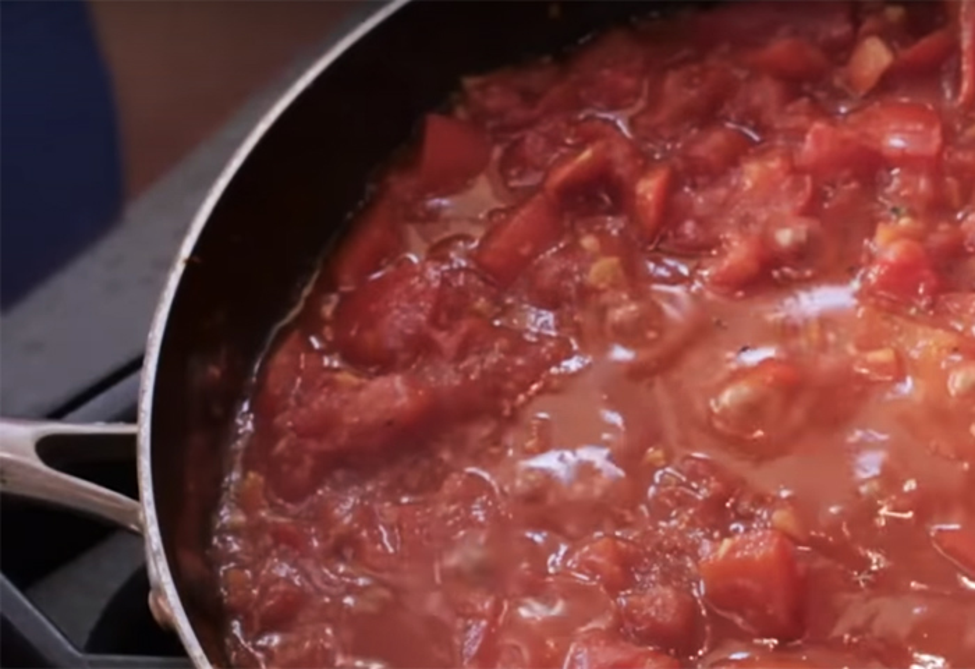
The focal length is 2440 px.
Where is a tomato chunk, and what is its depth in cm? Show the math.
Location: (757, 583)
Edges: (724, 540), (797, 636)
Apparent size = sqrt((797 - 724)^2 + (636 - 540)^2) = 121 px
Real size: about 2.6 cm
Depth = focal length * real size / apparent size = 2440 * 2.6 / 121 = 52.4 cm
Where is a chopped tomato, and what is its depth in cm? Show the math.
Location: (364, 416)
Edges: (293, 428), (433, 403)
Apparent size = sqrt((433 - 293)^2 + (428 - 403)^2) = 142 px
Real size: about 3.3 cm
Depth = focal length * real size / apparent size = 2440 * 3.3 / 142 = 56.7 cm
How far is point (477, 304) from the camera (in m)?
0.584
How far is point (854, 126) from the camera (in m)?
0.590
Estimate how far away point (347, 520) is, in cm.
56.1
